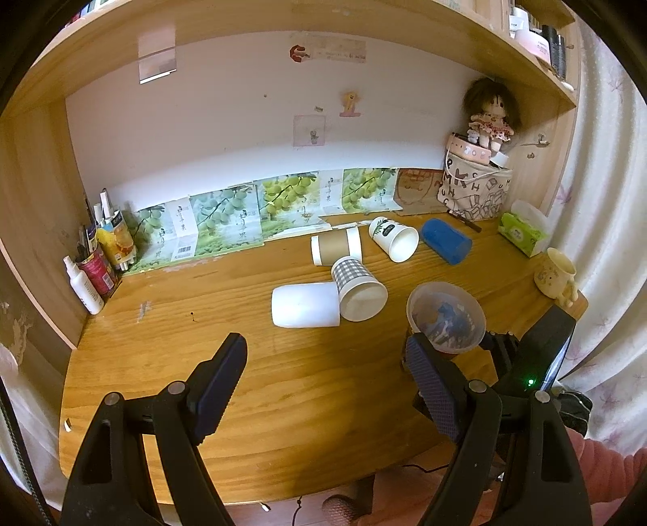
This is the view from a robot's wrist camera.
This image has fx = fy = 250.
the point at <512, 349> depth (from camera) (centimetres) = 20
farther one between the point at <161, 280> and the point at <303, 227> = point at <303, 227>
deeper object, the point at <334, 194> vs the point at <403, 228> = point at <334, 194>
sensor-to-point at <280, 404> distance (centimetres) = 26
sensor-to-point at <147, 383> distance (centimetres) = 26
